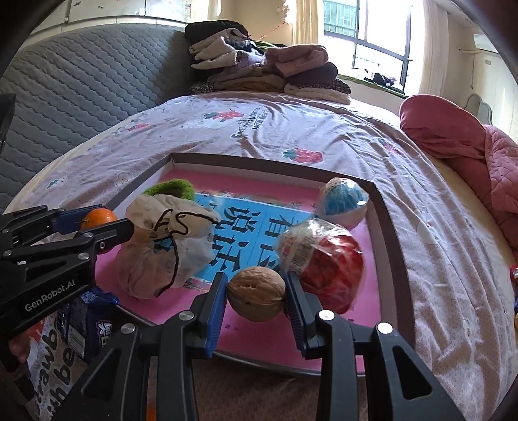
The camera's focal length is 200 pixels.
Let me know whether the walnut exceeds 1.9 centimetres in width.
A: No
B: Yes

B

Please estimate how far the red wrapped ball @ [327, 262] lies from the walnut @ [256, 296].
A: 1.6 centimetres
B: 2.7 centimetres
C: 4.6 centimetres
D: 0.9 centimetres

C

